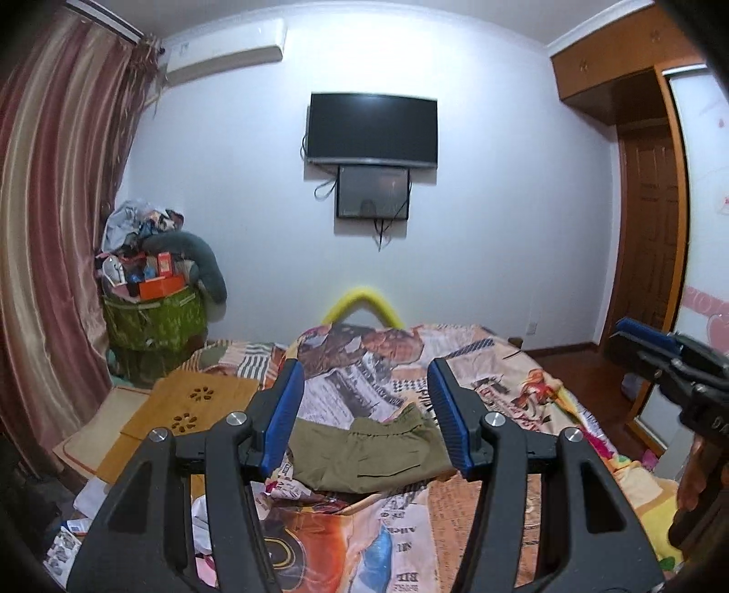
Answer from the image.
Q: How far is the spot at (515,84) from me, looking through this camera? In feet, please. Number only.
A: 4.4
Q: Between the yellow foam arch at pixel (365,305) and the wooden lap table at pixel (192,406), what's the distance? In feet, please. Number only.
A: 3.9
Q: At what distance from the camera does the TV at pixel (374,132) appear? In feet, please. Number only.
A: 4.4
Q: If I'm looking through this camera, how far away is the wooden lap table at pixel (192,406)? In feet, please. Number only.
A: 2.0
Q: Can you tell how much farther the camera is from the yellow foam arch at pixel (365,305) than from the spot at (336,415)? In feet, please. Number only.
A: 3.3
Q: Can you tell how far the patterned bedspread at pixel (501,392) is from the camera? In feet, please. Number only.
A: 2.3
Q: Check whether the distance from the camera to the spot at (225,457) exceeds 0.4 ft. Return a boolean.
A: false
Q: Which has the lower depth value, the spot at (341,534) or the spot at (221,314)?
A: spot at (341,534)
